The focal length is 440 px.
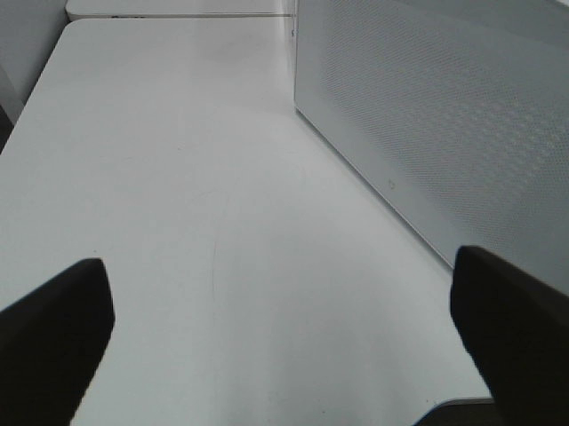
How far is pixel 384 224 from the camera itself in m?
0.434

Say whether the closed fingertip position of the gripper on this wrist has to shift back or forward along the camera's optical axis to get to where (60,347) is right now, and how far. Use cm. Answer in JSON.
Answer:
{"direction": "back", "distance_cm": 2.6}

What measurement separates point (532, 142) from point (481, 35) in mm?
74

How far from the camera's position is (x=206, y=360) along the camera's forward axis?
34.6cm

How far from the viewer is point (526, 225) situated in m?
0.303

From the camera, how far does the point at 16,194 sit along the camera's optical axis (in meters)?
0.458

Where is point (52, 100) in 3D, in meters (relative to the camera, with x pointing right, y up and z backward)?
(-0.292, 0.118, -0.560)

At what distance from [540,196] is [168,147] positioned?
374 mm

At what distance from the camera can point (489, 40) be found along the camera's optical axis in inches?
10.84

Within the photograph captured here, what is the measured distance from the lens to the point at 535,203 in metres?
0.291

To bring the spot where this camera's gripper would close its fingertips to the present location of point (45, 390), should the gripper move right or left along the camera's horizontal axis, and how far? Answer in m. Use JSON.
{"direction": "left", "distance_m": 0.048}

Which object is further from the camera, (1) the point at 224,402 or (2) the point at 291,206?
(2) the point at 291,206

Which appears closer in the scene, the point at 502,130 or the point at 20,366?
the point at 20,366

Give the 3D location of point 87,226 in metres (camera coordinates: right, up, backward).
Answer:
(-0.191, -0.032, -0.431)

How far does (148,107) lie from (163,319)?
0.945 ft

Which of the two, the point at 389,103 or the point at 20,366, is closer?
the point at 20,366

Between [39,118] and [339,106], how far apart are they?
36.3 cm

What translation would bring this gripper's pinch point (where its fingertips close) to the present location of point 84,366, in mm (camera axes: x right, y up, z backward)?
(-47, -9, 15)

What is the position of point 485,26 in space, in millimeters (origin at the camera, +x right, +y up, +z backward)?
(125, 104, -274)

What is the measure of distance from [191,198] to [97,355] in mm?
348

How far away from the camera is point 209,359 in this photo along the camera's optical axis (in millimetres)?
347

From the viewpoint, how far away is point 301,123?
53.2cm

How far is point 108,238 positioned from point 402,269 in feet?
0.912

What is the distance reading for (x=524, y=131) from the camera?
27.8 centimetres

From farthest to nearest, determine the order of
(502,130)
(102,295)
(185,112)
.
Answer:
1. (185,112)
2. (502,130)
3. (102,295)

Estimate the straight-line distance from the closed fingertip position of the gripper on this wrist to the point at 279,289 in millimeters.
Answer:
272

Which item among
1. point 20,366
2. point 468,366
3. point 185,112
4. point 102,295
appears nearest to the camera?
point 20,366
